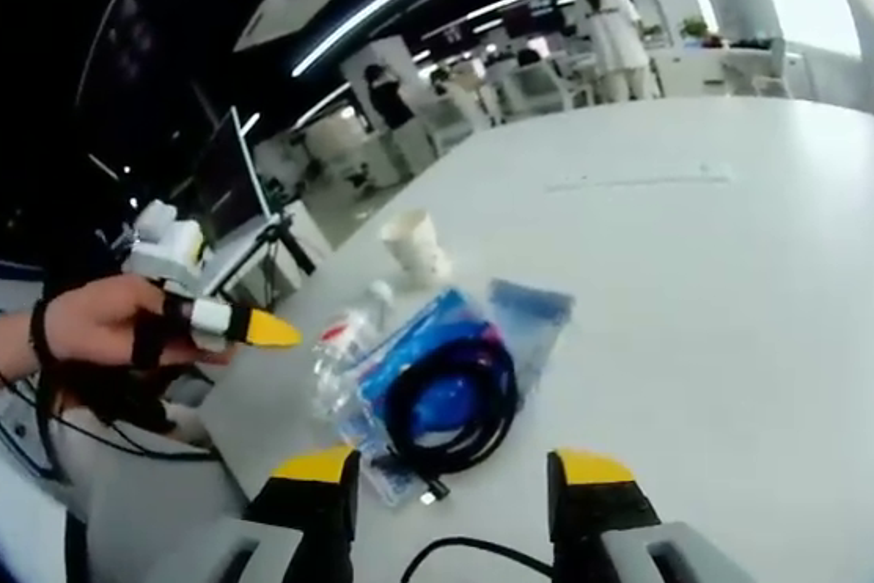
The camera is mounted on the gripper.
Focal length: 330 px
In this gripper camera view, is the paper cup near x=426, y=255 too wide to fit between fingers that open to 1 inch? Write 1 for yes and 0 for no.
1
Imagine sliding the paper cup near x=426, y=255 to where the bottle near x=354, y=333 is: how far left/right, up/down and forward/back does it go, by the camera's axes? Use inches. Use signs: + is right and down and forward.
(-2.8, 3.4, -2.5)
